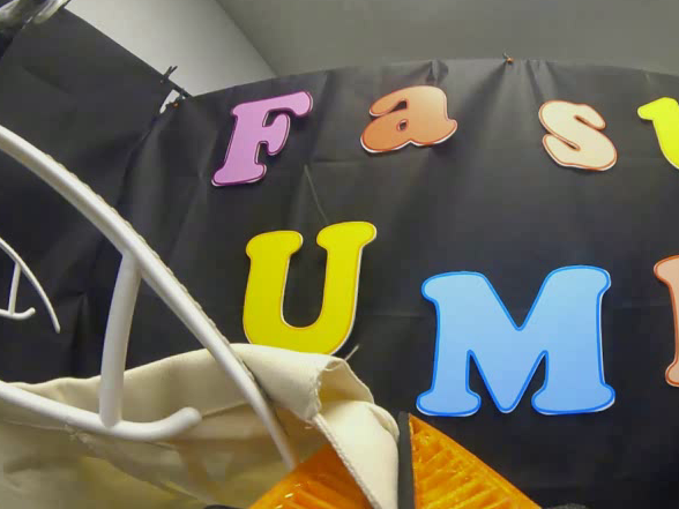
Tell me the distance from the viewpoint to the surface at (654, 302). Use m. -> 0.463 m
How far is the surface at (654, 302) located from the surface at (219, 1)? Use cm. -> 273.2 cm
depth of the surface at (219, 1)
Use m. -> 1.788 m
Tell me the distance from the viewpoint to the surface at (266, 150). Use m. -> 0.889 m
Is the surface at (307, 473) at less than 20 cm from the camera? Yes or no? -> yes
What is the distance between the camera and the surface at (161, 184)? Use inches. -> 37.6 in
